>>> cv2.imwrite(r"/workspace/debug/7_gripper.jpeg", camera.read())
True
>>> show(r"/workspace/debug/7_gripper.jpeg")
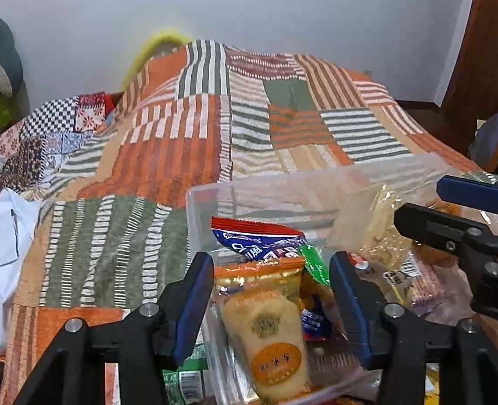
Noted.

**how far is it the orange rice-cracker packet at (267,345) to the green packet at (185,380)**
0.067 m

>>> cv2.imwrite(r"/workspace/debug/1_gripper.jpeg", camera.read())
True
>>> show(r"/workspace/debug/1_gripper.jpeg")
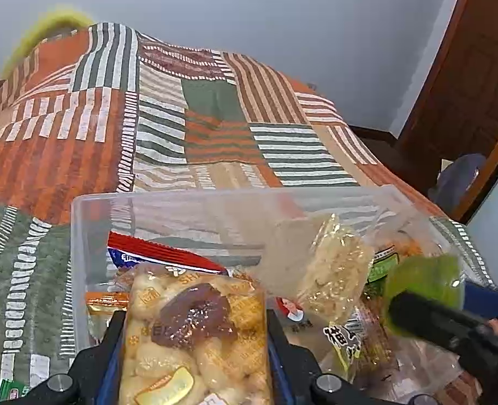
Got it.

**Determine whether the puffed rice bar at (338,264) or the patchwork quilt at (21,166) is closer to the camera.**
the puffed rice bar

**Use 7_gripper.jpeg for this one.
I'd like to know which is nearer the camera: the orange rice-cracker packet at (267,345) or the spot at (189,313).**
the spot at (189,313)

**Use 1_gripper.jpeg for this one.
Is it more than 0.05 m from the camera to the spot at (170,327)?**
yep

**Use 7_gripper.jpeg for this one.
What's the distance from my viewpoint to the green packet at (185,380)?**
0.146 m

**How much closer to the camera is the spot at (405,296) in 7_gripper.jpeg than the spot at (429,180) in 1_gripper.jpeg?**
1.867 m

